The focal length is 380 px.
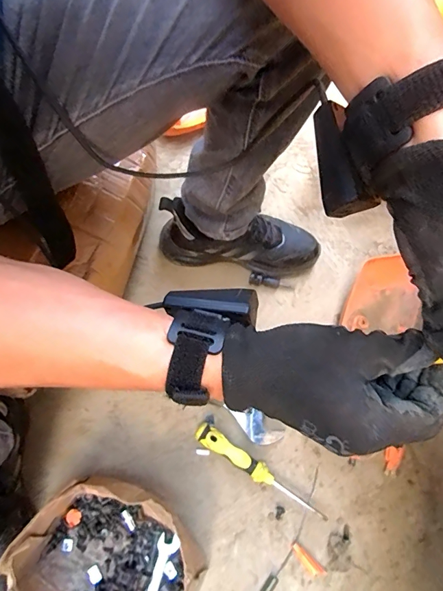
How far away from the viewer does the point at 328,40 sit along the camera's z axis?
0.200m

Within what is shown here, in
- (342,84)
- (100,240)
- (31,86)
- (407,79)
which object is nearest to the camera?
(407,79)

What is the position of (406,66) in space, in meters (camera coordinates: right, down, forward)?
(0.087, -0.108, 0.179)

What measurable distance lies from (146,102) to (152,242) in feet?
1.200

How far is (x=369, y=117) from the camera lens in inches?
7.68

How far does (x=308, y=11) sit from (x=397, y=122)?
3.02 inches

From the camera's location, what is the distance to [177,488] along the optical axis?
1.741 ft

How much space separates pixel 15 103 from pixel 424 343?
1.188 ft

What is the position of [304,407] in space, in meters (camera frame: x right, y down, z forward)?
(0.047, 0.064, 0.219)

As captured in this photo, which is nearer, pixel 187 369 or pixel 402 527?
pixel 187 369

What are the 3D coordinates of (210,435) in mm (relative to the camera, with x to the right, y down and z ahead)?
(-16, 196, 533)

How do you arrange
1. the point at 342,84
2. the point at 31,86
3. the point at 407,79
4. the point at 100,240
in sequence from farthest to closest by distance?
the point at 100,240, the point at 31,86, the point at 342,84, the point at 407,79

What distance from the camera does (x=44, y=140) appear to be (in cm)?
34.3

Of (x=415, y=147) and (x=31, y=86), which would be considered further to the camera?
(x=31, y=86)

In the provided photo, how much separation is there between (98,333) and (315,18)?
0.211 metres

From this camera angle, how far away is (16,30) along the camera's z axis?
30.2 centimetres

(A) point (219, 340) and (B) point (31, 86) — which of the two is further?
(B) point (31, 86)

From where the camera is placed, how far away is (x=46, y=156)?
35.6 cm

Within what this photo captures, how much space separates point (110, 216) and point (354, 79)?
378 millimetres

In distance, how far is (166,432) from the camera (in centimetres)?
56.4

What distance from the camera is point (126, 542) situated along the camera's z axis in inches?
19.80

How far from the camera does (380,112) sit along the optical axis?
0.191 meters

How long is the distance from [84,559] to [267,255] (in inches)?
19.45
